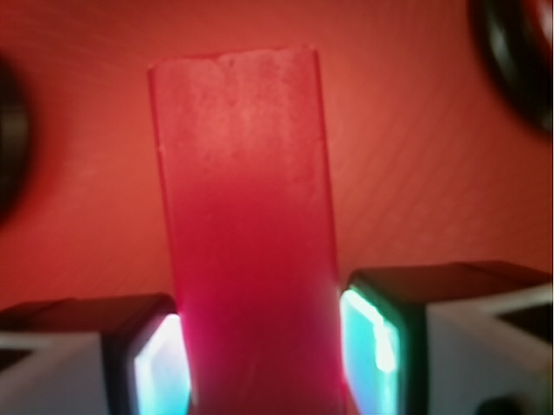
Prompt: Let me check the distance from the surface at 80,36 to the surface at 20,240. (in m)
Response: 0.085 metres.

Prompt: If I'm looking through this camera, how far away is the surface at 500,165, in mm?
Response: 115 millimetres.

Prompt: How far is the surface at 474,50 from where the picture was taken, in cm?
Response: 11.0 centimetres.

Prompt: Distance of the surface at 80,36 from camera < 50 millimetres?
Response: No.

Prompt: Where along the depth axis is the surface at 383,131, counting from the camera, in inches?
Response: 4.4 inches.

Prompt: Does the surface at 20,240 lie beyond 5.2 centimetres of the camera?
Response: Yes.

